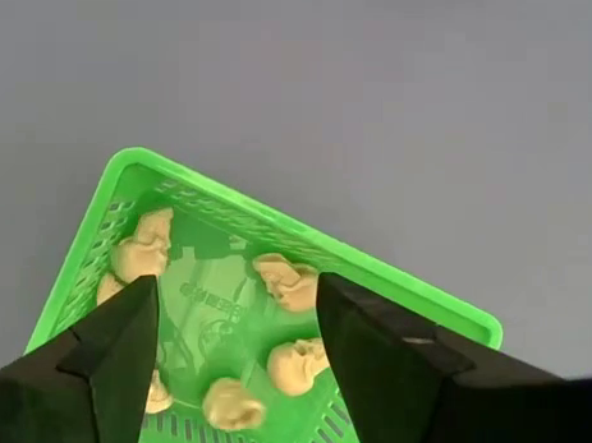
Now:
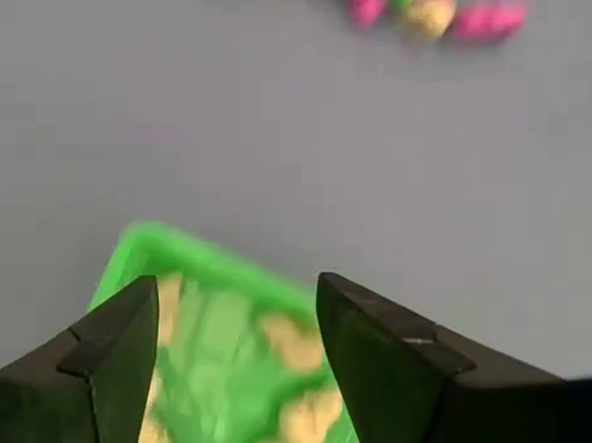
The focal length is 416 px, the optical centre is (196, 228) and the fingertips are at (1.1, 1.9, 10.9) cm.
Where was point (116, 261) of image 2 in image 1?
[104, 189]
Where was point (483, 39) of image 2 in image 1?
out of view
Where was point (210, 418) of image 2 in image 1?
[203, 362]
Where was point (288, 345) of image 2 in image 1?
[284, 290]
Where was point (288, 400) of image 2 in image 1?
[279, 344]
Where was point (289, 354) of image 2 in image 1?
[284, 300]
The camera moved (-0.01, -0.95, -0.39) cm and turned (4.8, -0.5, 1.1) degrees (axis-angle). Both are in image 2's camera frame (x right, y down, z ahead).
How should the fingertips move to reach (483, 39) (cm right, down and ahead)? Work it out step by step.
Match in image 1: out of view, so can't triangulate
Depth by eye ≈ 20.2 cm
Right of the camera ≈ 14.2 cm
Down from the camera ≈ -9.3 cm
From the fingertips = (right, down, depth) − fingertips = (14.2, -9.3, 20.2) − (1.1, 1.9, 10.9) = (13.1, -11.2, 9.3) cm
Between the fingers? no
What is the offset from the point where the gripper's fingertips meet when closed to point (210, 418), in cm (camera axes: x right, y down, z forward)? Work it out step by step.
Match in image 1: (203, 362)
Lens distortion: small
Without the rotation = (203, 362) rotated by (-4.8, 0.5, -1.1) degrees = (210, 401)
Disparity in y = 401 − 418 = -17 px
Pixels from centre = 401 − 228 = 173 px
Depth = (focal length × move down − pixels from centre × move ahead) / disparity = (416 × (-0.95) − 173 × (-0.39)) / (-17) = (-395.2 − (-67.47)) / (-17) = -327.73 / (-17) = 19.3 cm
Right of the camera = (x − centre x) × depth / focal length = (210 − 196) × 19.3 / 416 = 0.6 cm
Down from the camera = (y − centre y) × depth / focal length = (418 − 228) × 19.3 / 416 = 8.8 cm
From the fingertips = (right, down, depth) − fingertips = (0.6, 8.8, 19.3) − (1.1, 1.9, 10.9) = (-0.5, 6.9, 8.4) cm
Between the fingers? no
